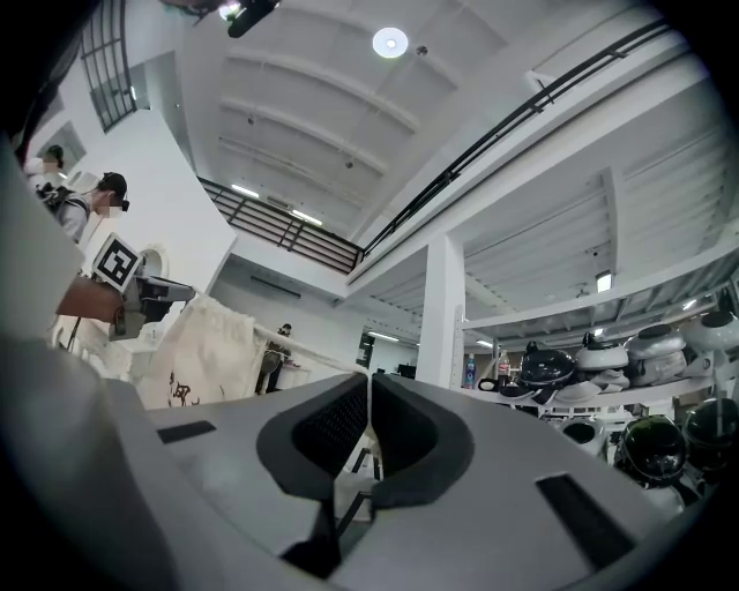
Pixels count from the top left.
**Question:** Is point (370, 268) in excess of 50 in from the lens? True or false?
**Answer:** True.

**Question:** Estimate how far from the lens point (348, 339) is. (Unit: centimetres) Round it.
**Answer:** 446 cm.

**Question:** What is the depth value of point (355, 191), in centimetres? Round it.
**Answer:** 516 cm.

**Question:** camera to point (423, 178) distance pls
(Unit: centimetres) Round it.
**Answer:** 438 cm.

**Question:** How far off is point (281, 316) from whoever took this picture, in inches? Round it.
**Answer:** 149 in.

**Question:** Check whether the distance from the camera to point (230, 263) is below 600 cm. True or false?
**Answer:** True.

